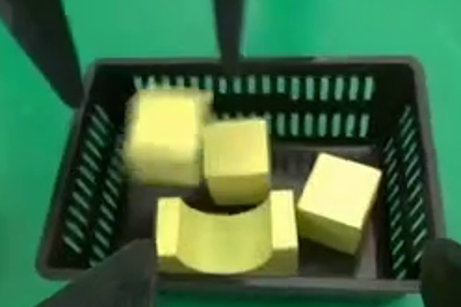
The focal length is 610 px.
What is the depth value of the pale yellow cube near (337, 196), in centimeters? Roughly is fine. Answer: 26
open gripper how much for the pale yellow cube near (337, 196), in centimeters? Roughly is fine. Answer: 3
